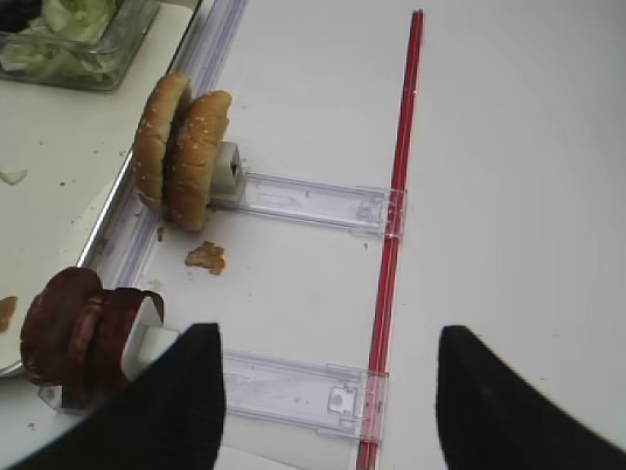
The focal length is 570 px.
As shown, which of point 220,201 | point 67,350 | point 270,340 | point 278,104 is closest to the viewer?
point 67,350

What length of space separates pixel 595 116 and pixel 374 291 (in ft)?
0.803

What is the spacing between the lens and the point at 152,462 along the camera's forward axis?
81 mm

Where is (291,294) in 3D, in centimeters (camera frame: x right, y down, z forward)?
(-1.4, 3.7, 36.2)

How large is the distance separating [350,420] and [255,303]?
91 millimetres

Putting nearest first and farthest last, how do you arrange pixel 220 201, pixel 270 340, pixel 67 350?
1. pixel 67 350
2. pixel 270 340
3. pixel 220 201

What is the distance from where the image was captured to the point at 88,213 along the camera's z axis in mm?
383

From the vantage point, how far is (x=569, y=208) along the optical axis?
1.317 feet

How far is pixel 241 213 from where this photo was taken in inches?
15.42

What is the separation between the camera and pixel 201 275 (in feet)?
1.202

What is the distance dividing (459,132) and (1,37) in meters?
0.342

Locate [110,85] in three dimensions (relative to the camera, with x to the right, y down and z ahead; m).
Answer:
(-0.155, -0.114, 0.440)

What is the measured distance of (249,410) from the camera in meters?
0.324

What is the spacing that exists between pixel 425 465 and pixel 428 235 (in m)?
0.145

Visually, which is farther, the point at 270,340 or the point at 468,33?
the point at 468,33

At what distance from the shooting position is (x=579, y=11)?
0.523 meters

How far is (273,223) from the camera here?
1.275ft

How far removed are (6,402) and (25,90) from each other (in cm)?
23.7

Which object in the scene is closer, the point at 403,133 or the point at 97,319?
the point at 97,319

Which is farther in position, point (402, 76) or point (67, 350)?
point (402, 76)

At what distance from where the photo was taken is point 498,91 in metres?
0.460

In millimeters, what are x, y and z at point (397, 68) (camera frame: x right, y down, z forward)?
(71, -140, 472)

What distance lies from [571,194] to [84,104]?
367 millimetres
